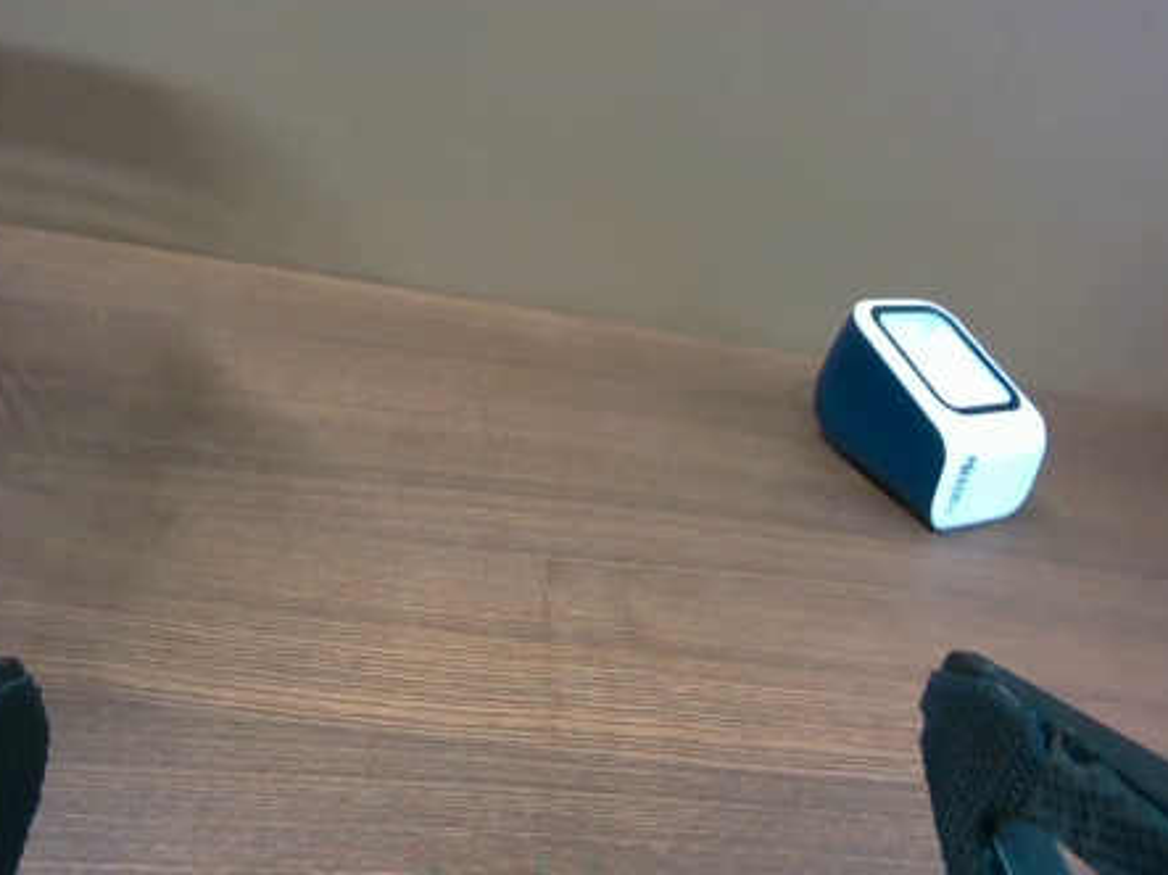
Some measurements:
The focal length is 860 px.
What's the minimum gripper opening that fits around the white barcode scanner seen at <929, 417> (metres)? Probably around 0.140 meters.
